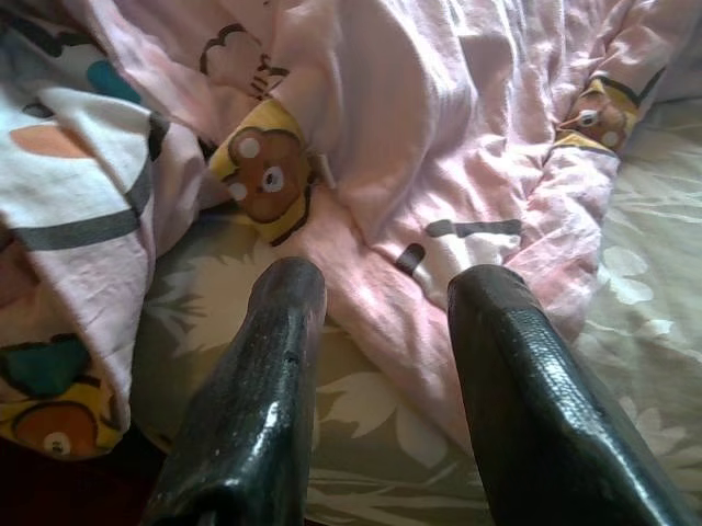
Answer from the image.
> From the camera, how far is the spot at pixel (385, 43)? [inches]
about 8.5 inches
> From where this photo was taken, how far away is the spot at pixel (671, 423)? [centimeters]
about 20.8 centimeters
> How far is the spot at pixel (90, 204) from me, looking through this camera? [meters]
about 0.184 meters
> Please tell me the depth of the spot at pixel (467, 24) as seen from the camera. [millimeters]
about 271 millimeters
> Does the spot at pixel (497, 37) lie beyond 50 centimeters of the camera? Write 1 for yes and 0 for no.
0
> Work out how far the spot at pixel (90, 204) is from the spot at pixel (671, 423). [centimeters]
about 28.3 centimeters
